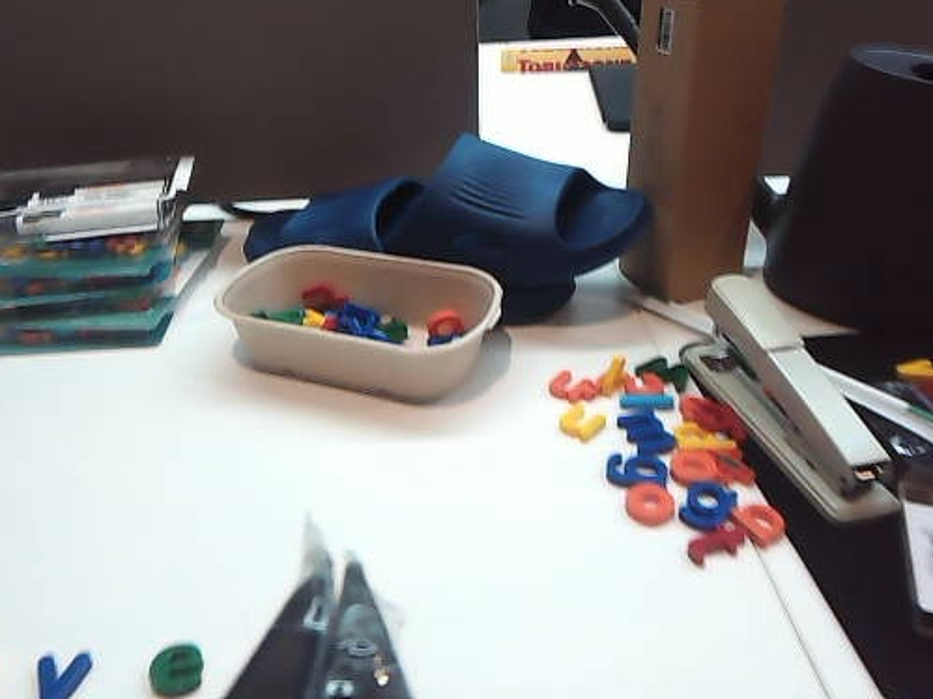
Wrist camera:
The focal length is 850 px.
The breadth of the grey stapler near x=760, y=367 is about 0.052 meters.
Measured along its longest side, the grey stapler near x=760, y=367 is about 0.150 meters.
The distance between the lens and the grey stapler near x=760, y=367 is 0.480 meters.
